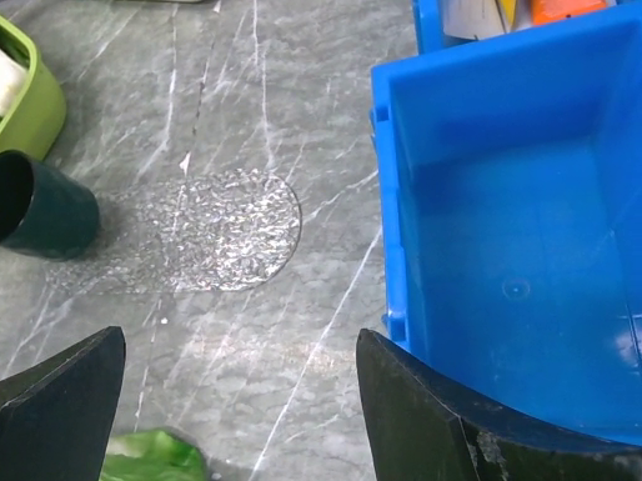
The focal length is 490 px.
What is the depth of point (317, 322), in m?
0.393
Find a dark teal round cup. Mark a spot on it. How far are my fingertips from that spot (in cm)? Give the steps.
Where the fingertips would meet: pixel (237, 340), depth ≈ 14.9 cm
Dark teal round cup: pixel (48, 220), depth ≈ 43.5 cm
Forward = object depth - fingertip depth = 43.5 - 14.9 = 28.6 cm
Right of the fingertips ≈ -17.8 cm
Down from the fingertips ≈ -7.1 cm
Distance = √(forward² + right² + down²) = √(28.6² + (-17.8)² + (-7.1)²) = 34.4 cm
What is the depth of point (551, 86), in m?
0.310
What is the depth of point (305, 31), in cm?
48.6
